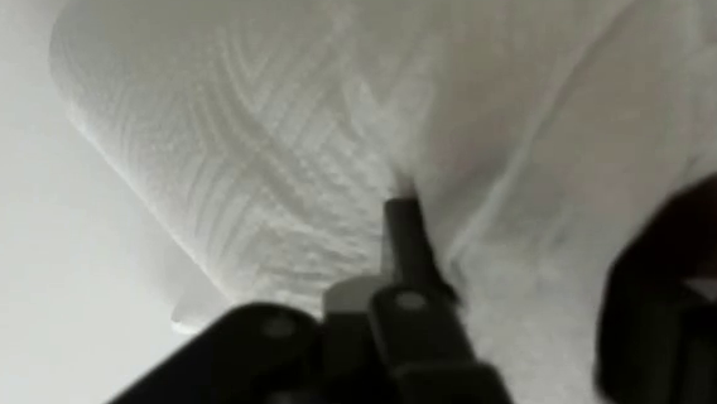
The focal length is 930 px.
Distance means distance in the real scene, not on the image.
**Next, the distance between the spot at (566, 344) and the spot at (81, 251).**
0.330 m

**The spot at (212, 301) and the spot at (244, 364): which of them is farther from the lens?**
The spot at (212, 301)

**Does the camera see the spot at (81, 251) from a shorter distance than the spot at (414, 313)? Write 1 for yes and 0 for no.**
0

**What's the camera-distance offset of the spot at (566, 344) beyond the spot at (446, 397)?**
0.049 m

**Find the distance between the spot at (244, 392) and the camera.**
0.108 m

